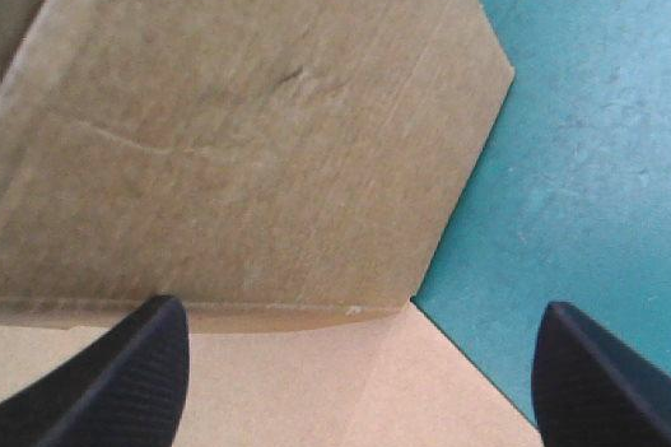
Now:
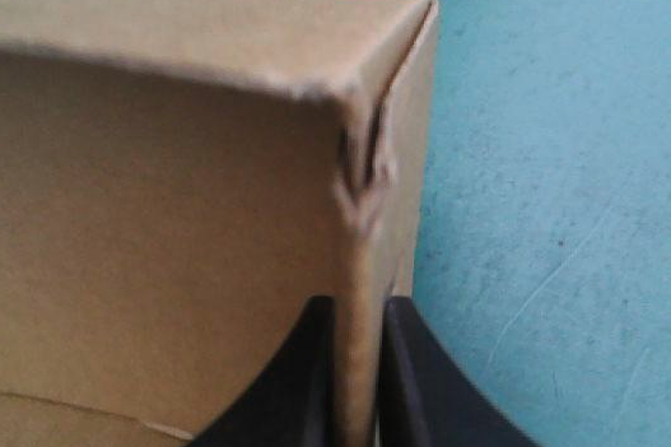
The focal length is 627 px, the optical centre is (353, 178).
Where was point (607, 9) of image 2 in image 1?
out of view
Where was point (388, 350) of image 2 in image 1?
on the gripper
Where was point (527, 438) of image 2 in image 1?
on the gripper
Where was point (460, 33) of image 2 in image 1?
out of view
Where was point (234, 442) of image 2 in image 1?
on the gripper
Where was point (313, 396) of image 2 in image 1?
on the gripper
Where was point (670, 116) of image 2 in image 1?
out of view
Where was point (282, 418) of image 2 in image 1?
on the gripper
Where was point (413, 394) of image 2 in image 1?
on the gripper
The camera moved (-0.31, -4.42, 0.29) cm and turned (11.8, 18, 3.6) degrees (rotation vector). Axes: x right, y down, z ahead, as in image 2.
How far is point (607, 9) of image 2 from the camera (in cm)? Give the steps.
In image 1: out of view, so can't triangulate
Depth ~ 26.1 cm
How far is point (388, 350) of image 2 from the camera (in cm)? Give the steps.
In image 1: it moves with the camera, so can't triangulate
Depth ~ 10.0 cm
